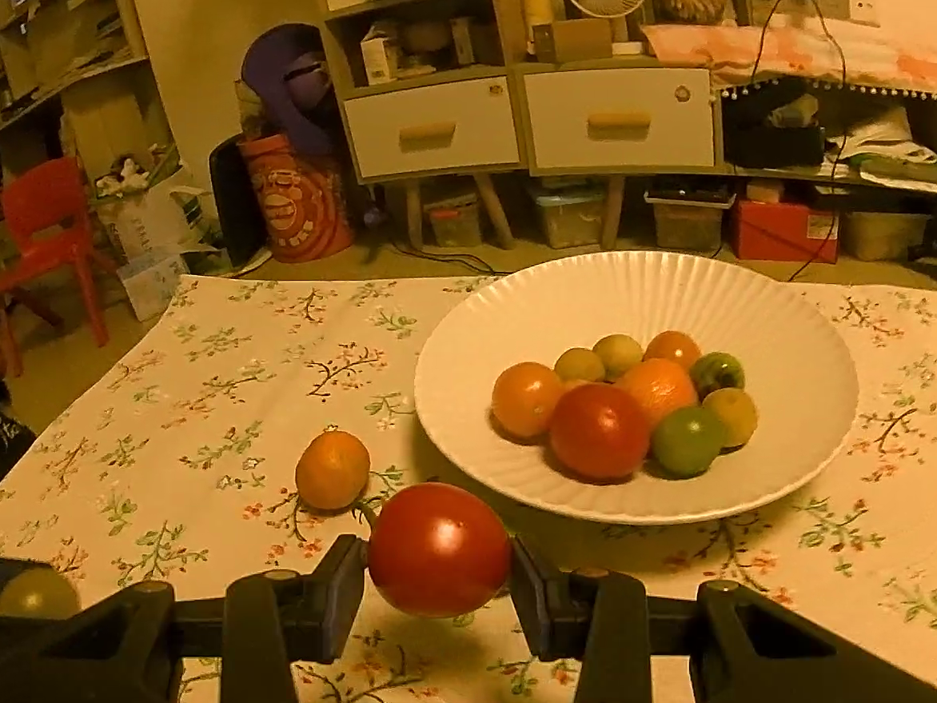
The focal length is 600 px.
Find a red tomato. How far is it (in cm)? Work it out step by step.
Pixel: (437, 547)
Edges: (439, 483), (439, 617)
Span in pixels = 617 - 483 = 134 px
Real span ~ 3.3 cm
Distance = focal length * real span / span in pixels = 600 * 3.3 / 134 = 14.8 cm
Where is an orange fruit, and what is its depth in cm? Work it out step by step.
Pixel: (330, 475)
Edges: (332, 430), (332, 510)
Span in pixels = 510 - 430 = 80 px
Real span ~ 3.7 cm
Distance = focal length * real span / span in pixels = 600 * 3.7 / 80 = 27.8 cm
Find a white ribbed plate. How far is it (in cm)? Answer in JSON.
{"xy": [801, 377], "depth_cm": 24.2}
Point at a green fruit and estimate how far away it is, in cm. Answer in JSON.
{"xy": [690, 435], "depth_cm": 21.3}
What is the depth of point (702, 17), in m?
0.989
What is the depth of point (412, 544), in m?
0.136
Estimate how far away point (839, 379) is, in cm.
22.1
